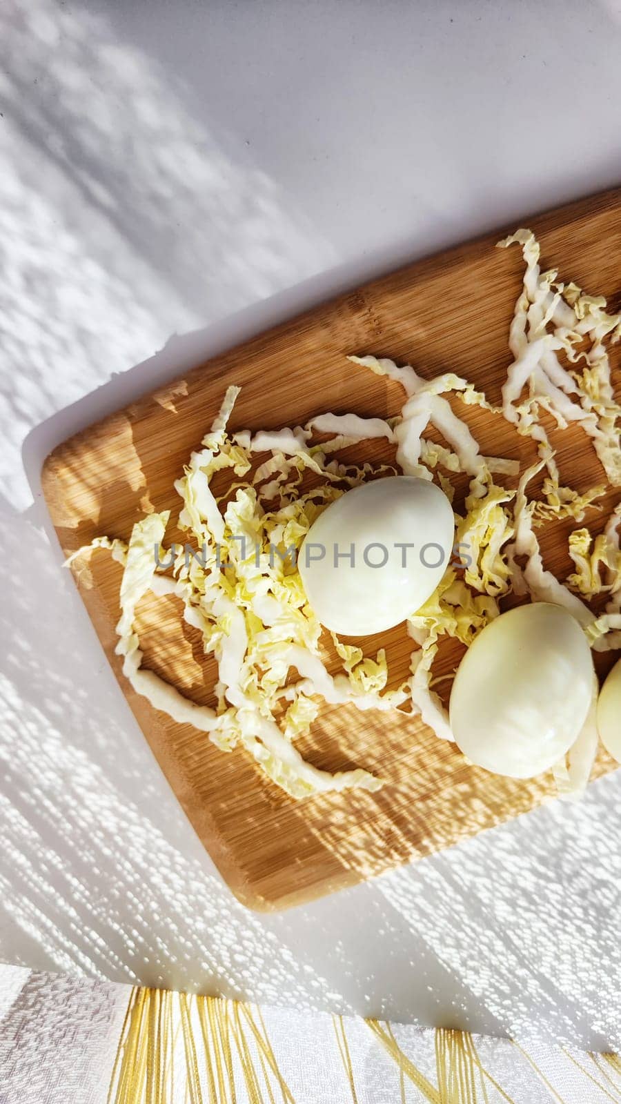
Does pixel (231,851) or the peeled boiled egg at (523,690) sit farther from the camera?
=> pixel (231,851)
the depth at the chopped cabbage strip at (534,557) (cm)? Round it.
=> 28 cm
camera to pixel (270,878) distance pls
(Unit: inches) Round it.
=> 11 in
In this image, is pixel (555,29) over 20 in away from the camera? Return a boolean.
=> false
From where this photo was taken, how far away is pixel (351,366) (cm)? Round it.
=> 28 cm
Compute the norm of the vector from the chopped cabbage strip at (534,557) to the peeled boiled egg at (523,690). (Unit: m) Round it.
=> 0.05 m
